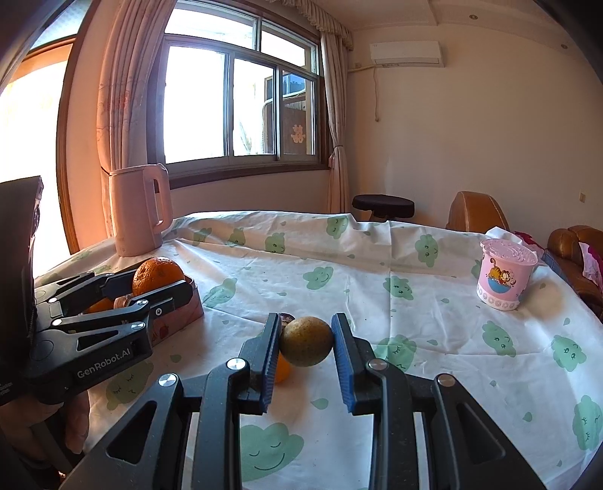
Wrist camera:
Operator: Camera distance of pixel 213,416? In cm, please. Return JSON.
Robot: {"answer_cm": 5.0}
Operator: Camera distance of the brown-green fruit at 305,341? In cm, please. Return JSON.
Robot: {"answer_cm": 10.2}
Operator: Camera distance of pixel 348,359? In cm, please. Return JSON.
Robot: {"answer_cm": 8.0}
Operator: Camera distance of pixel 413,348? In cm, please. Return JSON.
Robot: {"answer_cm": 20.6}
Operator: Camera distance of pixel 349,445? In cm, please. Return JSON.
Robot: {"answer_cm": 12.3}
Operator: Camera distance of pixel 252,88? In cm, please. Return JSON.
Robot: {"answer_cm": 145.2}
